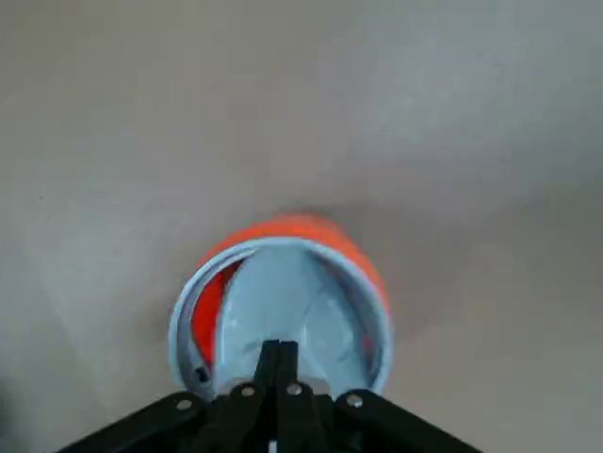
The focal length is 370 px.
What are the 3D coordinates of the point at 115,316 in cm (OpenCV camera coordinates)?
(-25.2, 11.9, 48.8)

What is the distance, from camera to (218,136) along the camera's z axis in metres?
0.462

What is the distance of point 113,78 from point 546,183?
56.2 cm

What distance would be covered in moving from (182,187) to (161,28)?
0.653 ft

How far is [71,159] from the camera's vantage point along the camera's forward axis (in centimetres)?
47.3

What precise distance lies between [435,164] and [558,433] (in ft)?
1.281

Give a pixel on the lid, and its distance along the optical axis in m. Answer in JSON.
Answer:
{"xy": [284, 306], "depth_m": 0.243}

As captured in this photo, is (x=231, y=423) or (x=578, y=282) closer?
(x=231, y=423)

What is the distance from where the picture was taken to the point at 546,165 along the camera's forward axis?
1.474 feet

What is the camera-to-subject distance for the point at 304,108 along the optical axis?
0.455 m

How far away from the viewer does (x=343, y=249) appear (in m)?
0.302

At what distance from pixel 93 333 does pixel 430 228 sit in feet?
1.536

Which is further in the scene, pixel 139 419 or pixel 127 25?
pixel 127 25

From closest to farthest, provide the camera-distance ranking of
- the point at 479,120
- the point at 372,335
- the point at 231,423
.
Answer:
the point at 231,423, the point at 372,335, the point at 479,120

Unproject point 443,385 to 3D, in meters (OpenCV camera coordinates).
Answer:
(0.185, 0.207, 0.478)

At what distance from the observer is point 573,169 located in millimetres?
448

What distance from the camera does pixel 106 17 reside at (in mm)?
455

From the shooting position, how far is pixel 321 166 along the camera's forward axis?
460mm
